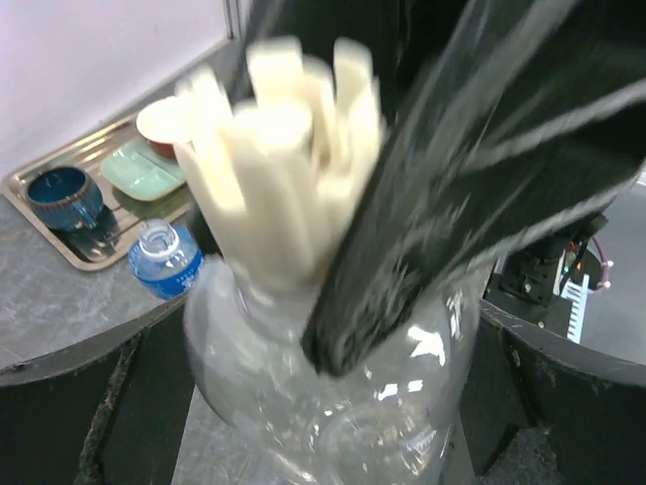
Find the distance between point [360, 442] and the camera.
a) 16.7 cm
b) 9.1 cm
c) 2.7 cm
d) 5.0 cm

b) 9.1 cm

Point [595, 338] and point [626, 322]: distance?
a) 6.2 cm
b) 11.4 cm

a) 6.2 cm

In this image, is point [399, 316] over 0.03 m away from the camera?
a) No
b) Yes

b) Yes

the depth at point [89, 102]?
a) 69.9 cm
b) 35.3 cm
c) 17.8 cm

a) 69.9 cm

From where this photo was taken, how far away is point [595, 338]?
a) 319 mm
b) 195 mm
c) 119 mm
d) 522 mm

d) 522 mm

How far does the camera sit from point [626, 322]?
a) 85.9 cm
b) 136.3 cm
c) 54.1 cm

c) 54.1 cm

